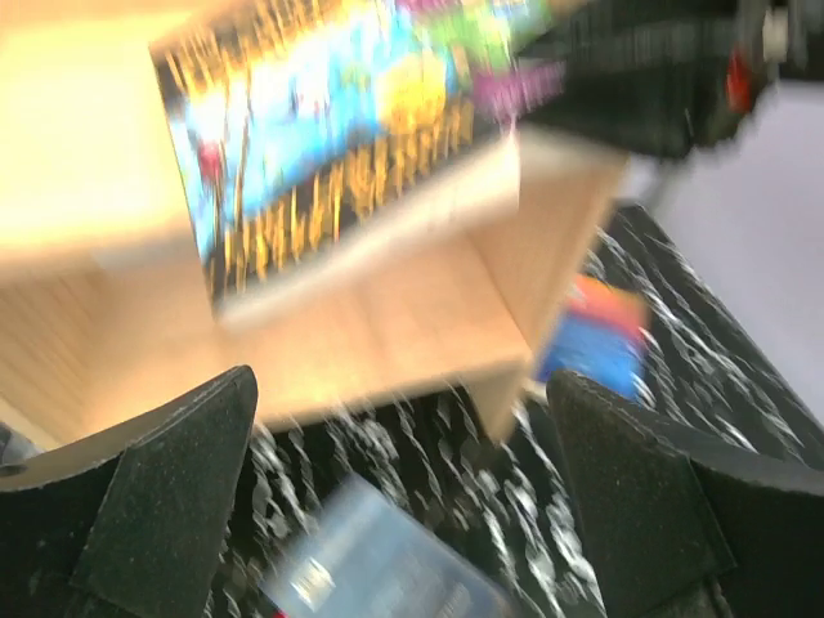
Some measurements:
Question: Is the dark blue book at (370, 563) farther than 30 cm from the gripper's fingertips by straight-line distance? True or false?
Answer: true

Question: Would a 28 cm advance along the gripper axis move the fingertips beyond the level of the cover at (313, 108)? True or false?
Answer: true

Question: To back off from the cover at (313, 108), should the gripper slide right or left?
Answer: right

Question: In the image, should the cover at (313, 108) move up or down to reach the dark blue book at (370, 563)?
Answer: down

